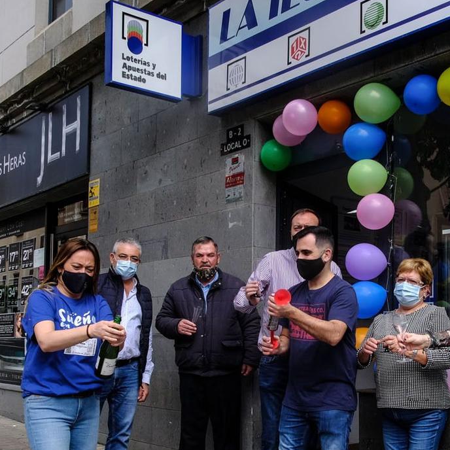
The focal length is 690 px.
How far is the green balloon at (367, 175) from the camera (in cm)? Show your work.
Opposite edges: (346, 177), (388, 177)
True span ≈ 29.2 cm
Span in pixels = 388 - 346 = 42 px
Depth = focal length · true span / span in pixels = 690 · 29.2 / 42 = 479.7 cm
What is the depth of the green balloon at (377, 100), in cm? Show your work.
Opposite edges: (353, 103), (401, 103)
True span ≈ 34.0 cm
Span in pixels = 401 - 353 = 48 px
Depth = focal length · true span / span in pixels = 690 · 34.0 / 48 = 488.8 cm
